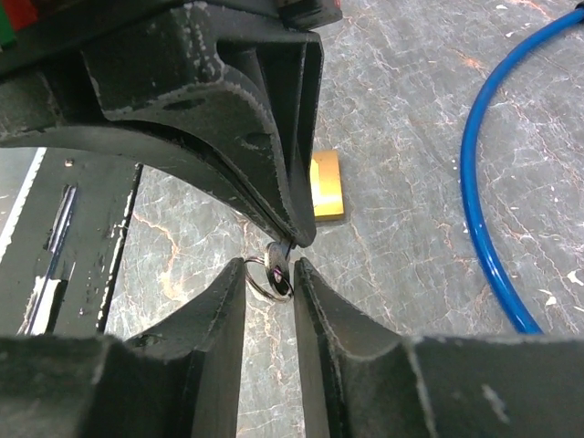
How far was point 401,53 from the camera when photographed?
1.388 feet

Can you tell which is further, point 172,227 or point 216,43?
point 172,227

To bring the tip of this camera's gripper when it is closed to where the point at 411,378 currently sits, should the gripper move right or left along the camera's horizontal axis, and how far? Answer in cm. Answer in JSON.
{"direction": "right", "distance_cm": 2.0}

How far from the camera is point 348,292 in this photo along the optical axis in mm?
298

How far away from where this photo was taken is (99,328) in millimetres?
308

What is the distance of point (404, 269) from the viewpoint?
301 millimetres

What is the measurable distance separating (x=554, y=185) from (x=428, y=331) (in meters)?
0.161

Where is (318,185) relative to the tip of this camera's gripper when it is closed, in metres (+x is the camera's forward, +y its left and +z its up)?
(0.182, -0.031, 0.045)

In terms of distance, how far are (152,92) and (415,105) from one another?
362 millimetres

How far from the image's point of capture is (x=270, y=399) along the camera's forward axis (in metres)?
0.267

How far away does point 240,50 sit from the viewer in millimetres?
82

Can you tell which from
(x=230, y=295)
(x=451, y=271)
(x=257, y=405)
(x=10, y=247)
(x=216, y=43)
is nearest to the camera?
(x=216, y=43)

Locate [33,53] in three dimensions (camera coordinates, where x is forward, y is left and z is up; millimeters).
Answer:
(62, 42, 27)

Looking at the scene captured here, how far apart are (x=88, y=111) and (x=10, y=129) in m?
0.014

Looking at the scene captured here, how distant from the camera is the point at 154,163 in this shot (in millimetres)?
106

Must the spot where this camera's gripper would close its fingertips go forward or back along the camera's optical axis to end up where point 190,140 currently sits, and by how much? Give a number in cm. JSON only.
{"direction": "back", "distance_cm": 5.0}

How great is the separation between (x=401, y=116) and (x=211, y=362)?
34.9 cm

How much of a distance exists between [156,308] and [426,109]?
30.1cm

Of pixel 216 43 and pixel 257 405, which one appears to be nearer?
pixel 216 43

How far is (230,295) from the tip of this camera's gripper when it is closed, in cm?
4.4

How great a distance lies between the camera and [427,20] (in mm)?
444

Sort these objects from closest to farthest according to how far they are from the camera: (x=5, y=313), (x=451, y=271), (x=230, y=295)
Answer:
(x=230, y=295)
(x=451, y=271)
(x=5, y=313)

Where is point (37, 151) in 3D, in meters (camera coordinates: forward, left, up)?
(0.416, 0.278, 0.073)

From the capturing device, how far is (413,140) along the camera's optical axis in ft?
1.185

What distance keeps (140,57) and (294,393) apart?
0.831ft

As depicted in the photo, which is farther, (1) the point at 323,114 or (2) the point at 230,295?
(1) the point at 323,114

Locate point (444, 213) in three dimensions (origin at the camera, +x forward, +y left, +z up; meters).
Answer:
(0.321, -0.122, 0.004)
